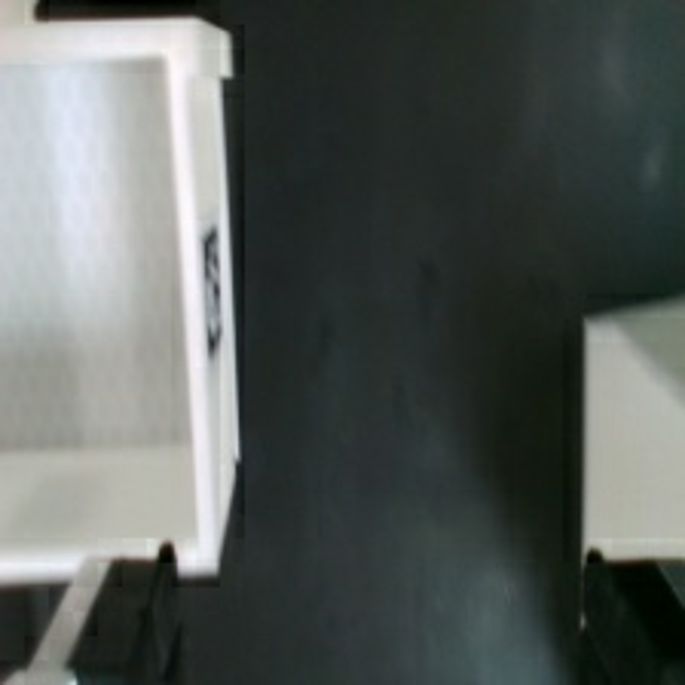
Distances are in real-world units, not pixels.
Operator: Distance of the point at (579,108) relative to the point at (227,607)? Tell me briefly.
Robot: About 167 mm.
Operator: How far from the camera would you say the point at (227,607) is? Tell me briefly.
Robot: 191 mm or so.
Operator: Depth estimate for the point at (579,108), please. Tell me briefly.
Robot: 169 mm from the camera.
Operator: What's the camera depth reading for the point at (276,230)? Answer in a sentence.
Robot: The camera is 170 mm from the point at (276,230).
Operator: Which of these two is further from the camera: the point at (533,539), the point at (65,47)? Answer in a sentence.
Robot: It's the point at (533,539).
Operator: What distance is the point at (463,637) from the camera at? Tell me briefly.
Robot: Somewhere near 200 mm.
